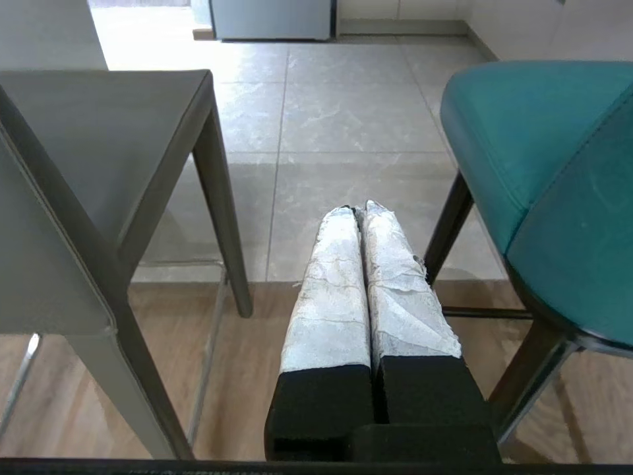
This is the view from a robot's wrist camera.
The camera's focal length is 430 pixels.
Q1. Who's farther from the camera here, the teal stool at (588, 198) or the spot at pixel (498, 291)?
[A] the spot at pixel (498, 291)
[B] the teal stool at (588, 198)
A1. [A] the spot at pixel (498, 291)

Q2. How far would I have to move to get from the teal stool at (588, 198) to the spot at pixel (572, 89) in a straight line?
[A] 5.0 inches
[B] 2.4 inches
[C] 10.8 inches
[D] 22.9 inches
A2. [C] 10.8 inches

Q3. In this picture, how far from the camera is the spot at pixel (259, 26)?
[A] 195.2 inches
[B] 420.8 inches
[C] 42.0 inches
[D] 90.6 inches
A3. [D] 90.6 inches

Q4. Please tell me the depth of the spot at pixel (620, 44) as seen from the camera.
[A] 27.3 inches
[B] 45.6 inches
[C] 76.1 inches
[D] 16.4 inches
A4. [B] 45.6 inches

Q5. From this vantage point, how far off is the spot at pixel (393, 86)?
[A] 54.6 inches
[B] 38.9 inches
[C] 76.6 inches
A5. [C] 76.6 inches

Q6. How much distance lies between the spot at pixel (259, 26) and the spot at pixel (260, 194), point to point?
[A] 54.9 inches
[B] 79.6 inches
A6. [A] 54.9 inches

